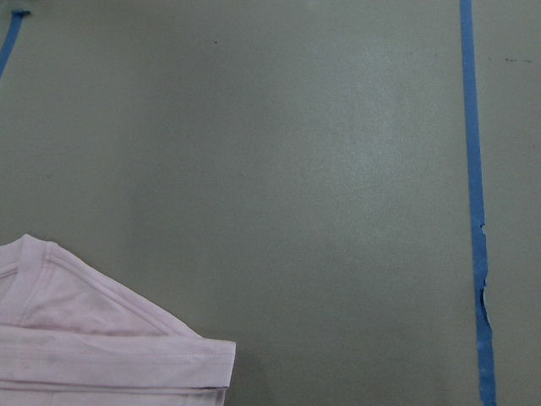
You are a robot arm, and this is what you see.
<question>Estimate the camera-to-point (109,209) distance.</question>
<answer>297 millimetres or so.</answer>
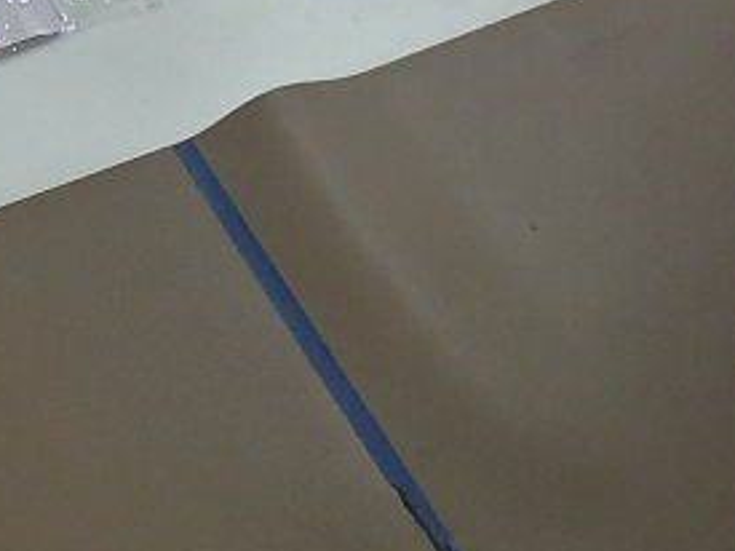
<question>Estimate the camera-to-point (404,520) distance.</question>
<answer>479 millimetres or so.</answer>
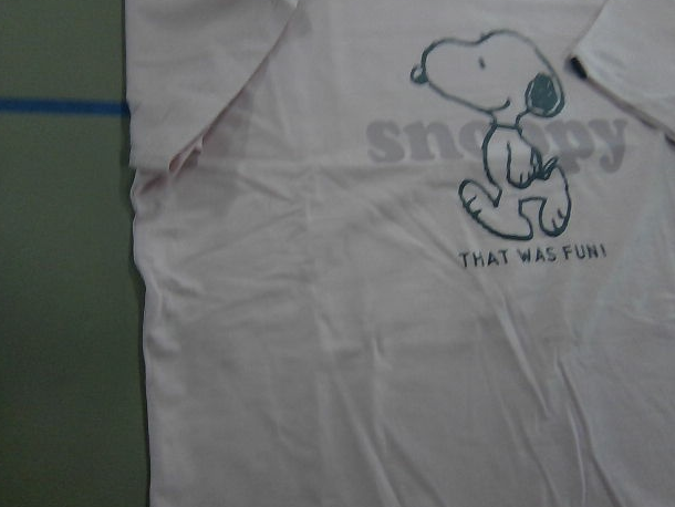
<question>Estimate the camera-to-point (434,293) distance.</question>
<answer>345 millimetres or so.</answer>
